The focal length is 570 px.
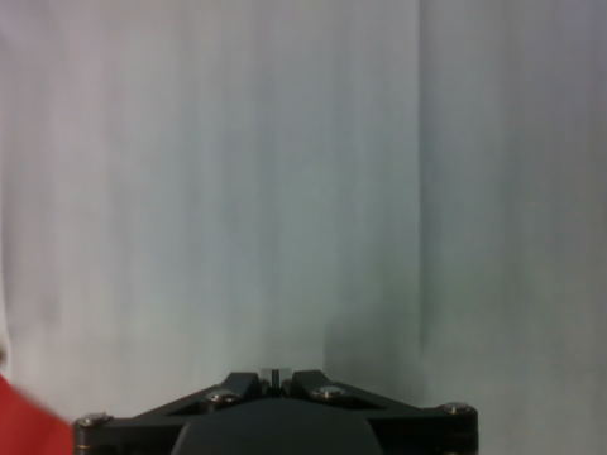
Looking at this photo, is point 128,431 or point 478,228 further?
point 478,228

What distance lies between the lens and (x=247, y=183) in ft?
0.961

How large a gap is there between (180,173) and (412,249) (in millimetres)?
125

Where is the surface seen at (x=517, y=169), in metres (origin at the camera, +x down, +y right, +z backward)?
(-0.028, 0.104, -0.282)

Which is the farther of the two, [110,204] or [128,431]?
[110,204]

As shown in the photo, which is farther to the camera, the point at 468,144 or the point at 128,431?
the point at 468,144

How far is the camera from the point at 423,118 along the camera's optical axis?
11.18 inches

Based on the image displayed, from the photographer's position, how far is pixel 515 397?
28.8 cm

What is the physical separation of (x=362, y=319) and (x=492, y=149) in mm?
106

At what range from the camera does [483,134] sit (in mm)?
282

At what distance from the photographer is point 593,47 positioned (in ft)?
0.905

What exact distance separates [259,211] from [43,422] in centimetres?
16.5

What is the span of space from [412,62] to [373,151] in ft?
0.154

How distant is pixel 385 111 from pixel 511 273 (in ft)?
0.331

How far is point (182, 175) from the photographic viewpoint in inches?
11.62

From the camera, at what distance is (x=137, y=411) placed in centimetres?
30.4

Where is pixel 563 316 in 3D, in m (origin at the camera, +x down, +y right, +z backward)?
(0.043, 0.126, -0.284)

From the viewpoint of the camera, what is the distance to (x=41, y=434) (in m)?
0.308

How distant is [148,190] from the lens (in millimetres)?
297

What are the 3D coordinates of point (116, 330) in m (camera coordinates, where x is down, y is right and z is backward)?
(0.055, -0.099, -0.302)

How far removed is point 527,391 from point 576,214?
0.294ft
